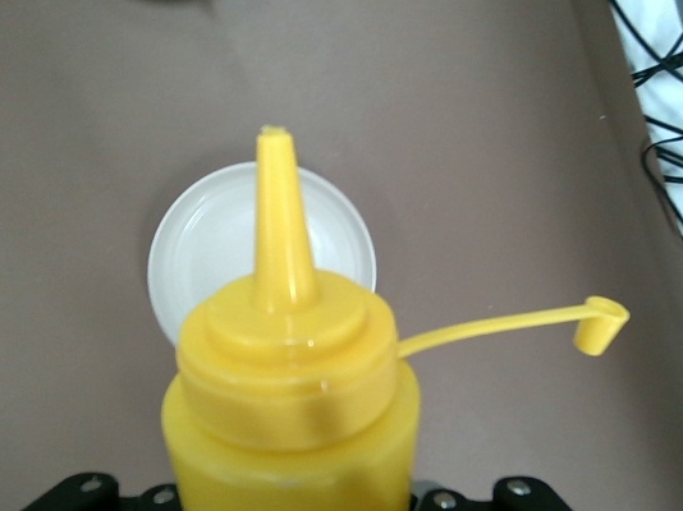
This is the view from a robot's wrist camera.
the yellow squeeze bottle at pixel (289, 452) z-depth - 3.3 inches
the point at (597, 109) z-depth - 19.5 inches
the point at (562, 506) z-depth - 4.2 inches
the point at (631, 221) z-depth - 20.2 inches
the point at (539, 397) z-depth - 20.3 inches
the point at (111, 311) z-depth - 17.4 inches
